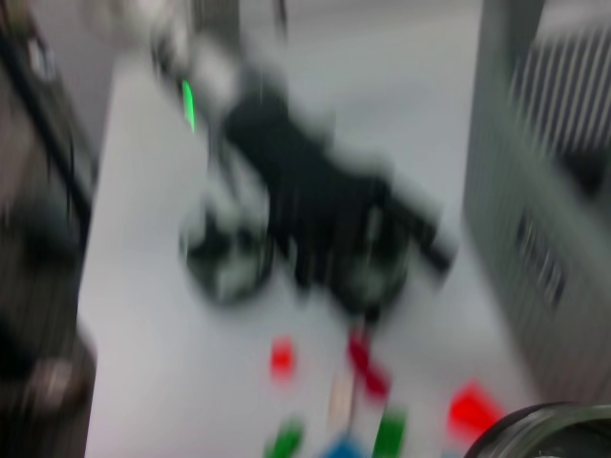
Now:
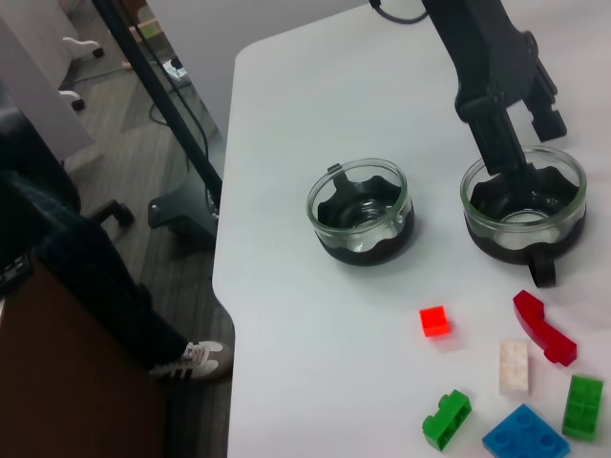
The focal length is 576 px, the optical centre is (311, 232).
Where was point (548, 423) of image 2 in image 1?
[362, 446]
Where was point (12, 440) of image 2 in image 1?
out of view
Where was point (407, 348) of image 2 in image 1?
[255, 378]
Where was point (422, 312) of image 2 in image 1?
[273, 343]
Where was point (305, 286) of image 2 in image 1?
[168, 317]
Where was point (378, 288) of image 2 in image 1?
[235, 323]
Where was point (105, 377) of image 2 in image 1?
out of view
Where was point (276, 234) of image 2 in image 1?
[144, 265]
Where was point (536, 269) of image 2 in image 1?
[366, 316]
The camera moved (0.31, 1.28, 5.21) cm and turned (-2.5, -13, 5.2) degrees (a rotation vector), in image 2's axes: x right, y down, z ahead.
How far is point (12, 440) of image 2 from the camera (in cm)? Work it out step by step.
Same point in image 1: out of view, so can't triangulate
Depth: about 78.7 cm
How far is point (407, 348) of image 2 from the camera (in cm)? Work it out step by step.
Same point in image 1: (255, 378)
Lens distortion: small
Without the rotation = (255, 378) rotated by (2.5, 13, -5.2) degrees = (398, 351)
Disparity in x = 398 - 407 = -9 px, too small to triangulate
Depth: about 37.0 cm
